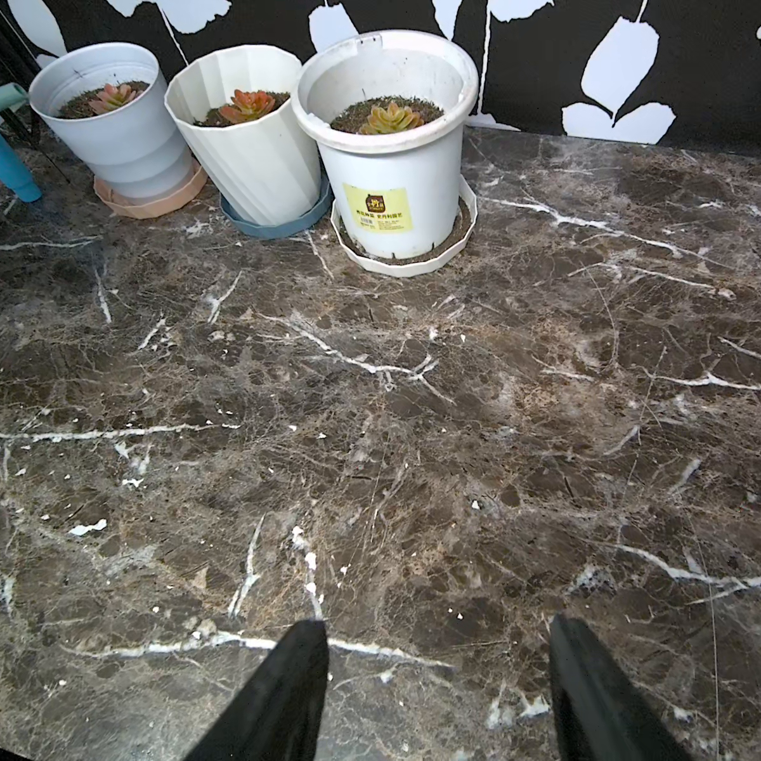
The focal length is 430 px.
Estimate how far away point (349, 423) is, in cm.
39.3
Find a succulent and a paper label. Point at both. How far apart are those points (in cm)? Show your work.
Succulent: pixel (389, 120), depth ≈ 40.2 cm
Paper label: pixel (380, 207), depth ≈ 41.2 cm
Offset in the image plane ≈ 7.4 cm
Depth offset = 41.2 - 40.2 = 1.0 cm
Total distance = √(offset in the image plane² + depth offset²) = √(7.4² + 1.0²) = 7.5 cm
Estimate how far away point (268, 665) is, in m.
0.075
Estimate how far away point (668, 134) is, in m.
0.563
